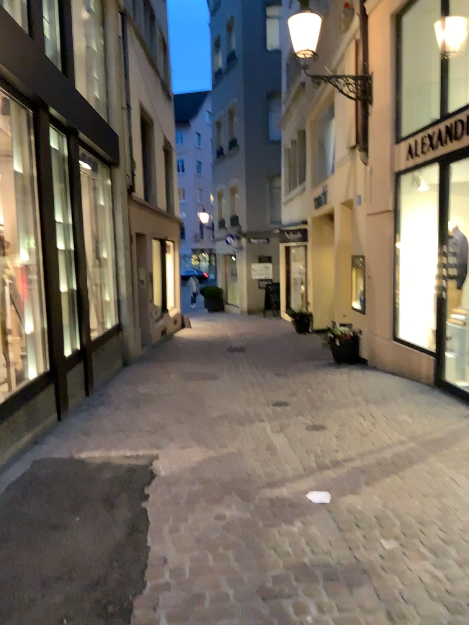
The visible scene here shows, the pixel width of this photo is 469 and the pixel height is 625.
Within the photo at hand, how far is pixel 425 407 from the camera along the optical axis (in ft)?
16.2

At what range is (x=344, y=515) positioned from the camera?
9.60 feet

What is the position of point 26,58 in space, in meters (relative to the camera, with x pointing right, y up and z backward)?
(-1.62, 1.94, -4.07)

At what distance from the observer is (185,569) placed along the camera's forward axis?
2.41 meters

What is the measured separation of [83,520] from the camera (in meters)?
2.92

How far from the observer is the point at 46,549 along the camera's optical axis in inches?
103

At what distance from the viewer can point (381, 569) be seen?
239 cm

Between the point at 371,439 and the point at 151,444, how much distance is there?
1.80 metres

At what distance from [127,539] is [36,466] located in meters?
1.40

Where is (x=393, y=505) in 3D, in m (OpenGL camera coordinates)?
(0.94, -1.17, -3.05)

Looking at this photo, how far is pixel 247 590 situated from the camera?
88.4 inches

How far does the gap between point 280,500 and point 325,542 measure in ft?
1.70

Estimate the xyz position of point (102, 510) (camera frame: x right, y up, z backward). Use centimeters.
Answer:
(-77, -120, -304)

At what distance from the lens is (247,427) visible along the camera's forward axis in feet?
15.5

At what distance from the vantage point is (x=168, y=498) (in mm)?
3193
